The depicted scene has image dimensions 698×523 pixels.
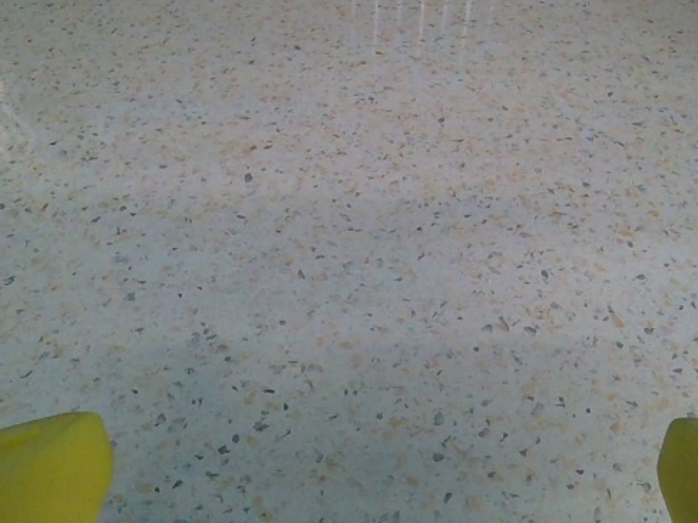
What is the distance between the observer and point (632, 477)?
15.8cm

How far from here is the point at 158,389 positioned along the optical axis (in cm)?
17.9

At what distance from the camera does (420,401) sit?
0.174 metres

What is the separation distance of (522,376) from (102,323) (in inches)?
5.59

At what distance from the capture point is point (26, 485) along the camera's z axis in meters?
0.077

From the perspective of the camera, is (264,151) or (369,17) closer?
(264,151)

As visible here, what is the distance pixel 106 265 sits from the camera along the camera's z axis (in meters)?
0.211

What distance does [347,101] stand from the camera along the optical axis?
0.900ft

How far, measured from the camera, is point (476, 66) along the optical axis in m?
0.293

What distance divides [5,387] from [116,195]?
0.087 meters

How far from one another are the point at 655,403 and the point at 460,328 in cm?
6.5

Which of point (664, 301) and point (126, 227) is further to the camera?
point (126, 227)

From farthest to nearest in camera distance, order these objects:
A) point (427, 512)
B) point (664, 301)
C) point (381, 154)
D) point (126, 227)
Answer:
point (381, 154), point (126, 227), point (664, 301), point (427, 512)

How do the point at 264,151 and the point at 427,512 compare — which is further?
the point at 264,151

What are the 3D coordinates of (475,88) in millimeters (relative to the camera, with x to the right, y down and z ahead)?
(65, -89, 280)

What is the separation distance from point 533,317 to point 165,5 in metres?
0.291

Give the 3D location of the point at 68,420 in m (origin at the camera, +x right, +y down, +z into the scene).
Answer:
(-0.043, 0.024, 0.088)

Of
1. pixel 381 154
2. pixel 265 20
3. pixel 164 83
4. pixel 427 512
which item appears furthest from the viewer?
pixel 265 20

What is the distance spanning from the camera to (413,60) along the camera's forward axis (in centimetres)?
29.8

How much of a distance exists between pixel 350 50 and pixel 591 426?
22.8 centimetres

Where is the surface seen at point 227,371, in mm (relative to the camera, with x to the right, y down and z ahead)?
(-39, 35, 182)

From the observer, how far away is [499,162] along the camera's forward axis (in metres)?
0.244
